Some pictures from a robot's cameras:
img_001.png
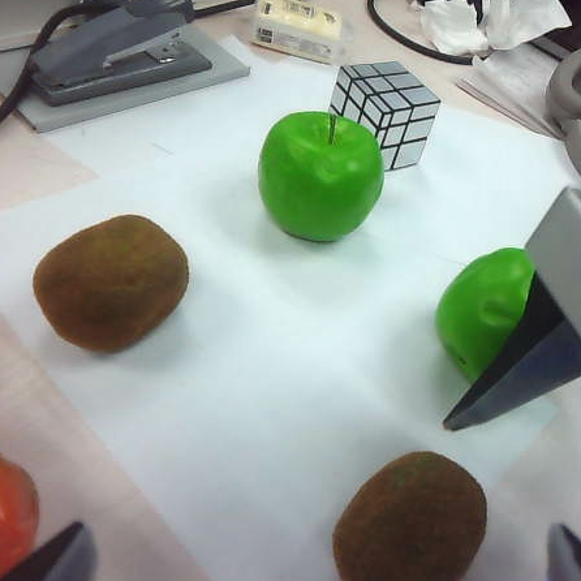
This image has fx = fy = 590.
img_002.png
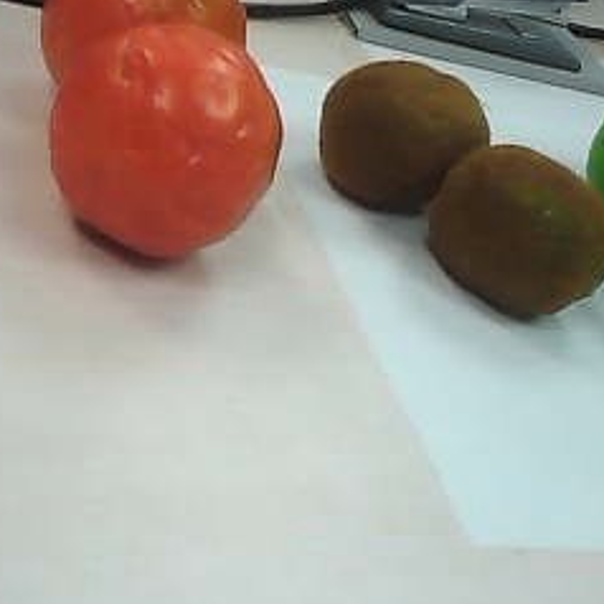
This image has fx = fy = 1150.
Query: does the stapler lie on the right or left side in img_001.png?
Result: left
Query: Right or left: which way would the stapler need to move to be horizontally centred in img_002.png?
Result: left
